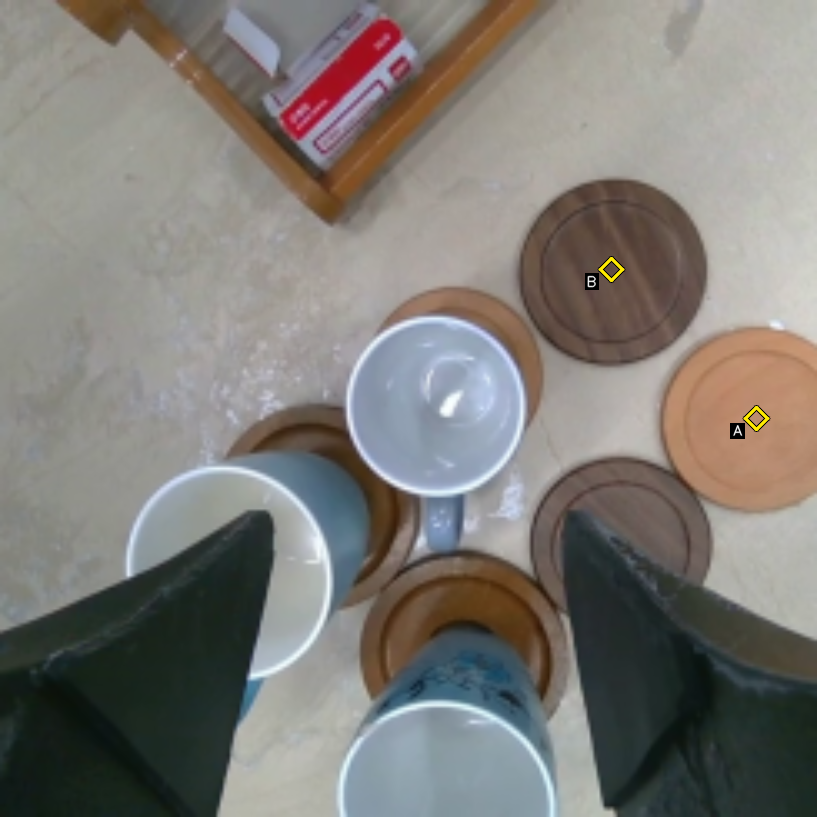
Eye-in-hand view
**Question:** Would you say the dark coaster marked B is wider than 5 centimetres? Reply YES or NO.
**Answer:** YES.

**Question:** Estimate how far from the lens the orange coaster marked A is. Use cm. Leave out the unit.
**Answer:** 32.2

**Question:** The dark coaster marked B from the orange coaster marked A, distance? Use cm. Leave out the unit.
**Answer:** 10.1

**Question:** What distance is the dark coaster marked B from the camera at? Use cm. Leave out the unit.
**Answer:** 32.5

